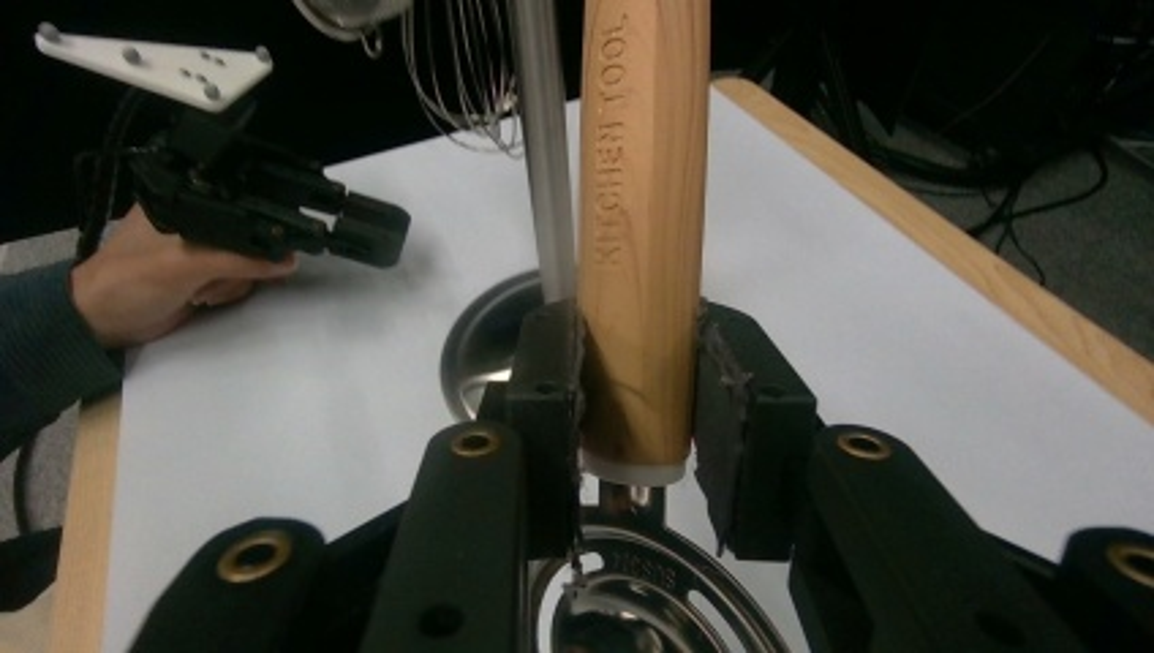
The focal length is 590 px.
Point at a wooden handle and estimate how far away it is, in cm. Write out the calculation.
Location: (646, 34)
Opposite edges: (581, 240), (700, 244)
Size in pixels = sqrt((700 - 581)^2 + (244 - 240)^2) = 119 px
Physical size ≈ 2.0 cm
Depth = focal length * physical size / size in pixels = 590 * 2.0 / 119 = 9.9 cm
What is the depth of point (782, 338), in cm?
34.9
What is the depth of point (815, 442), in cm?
7.3
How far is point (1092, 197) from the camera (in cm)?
137.5
